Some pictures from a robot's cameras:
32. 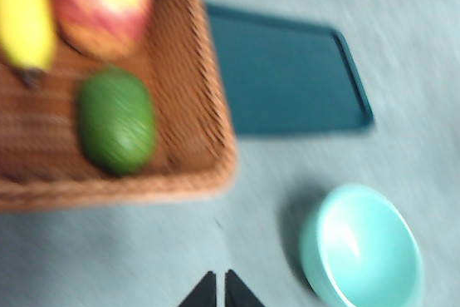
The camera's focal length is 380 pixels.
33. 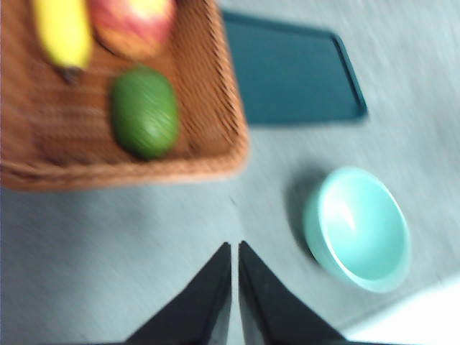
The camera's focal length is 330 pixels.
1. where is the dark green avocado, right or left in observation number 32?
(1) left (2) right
1
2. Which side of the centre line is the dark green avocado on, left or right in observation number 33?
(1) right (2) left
2
